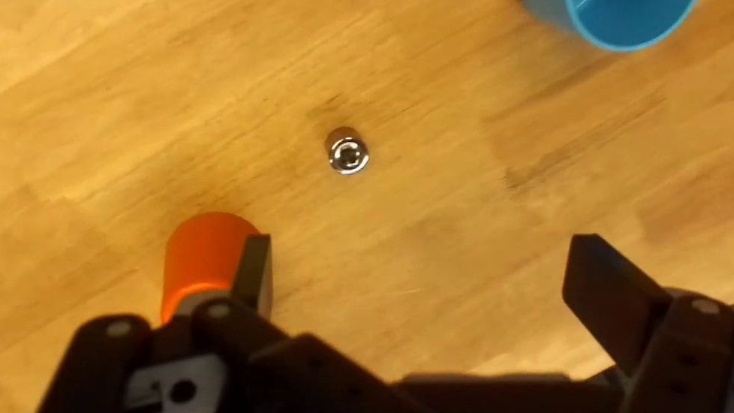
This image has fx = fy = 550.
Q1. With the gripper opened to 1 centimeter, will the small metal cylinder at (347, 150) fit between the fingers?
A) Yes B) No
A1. B

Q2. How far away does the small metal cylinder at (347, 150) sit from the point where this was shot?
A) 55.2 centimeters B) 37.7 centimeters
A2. B

